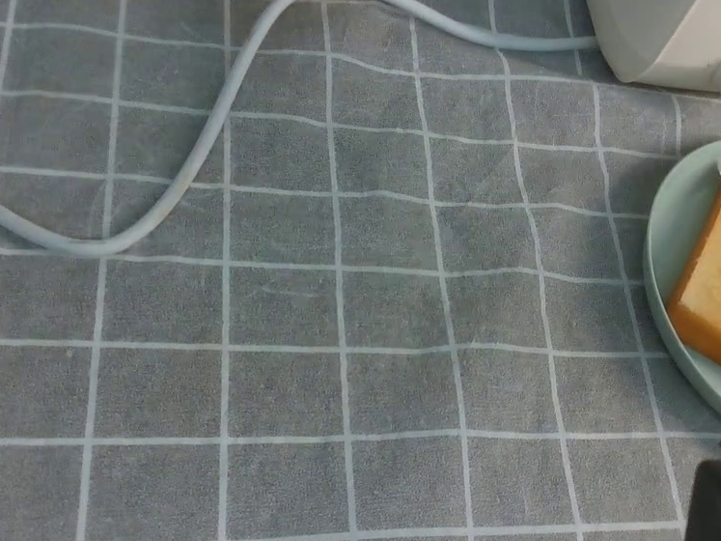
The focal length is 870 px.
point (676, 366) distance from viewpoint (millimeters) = 396
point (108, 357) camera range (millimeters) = 331
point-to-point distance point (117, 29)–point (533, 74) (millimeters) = 199
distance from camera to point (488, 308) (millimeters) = 387
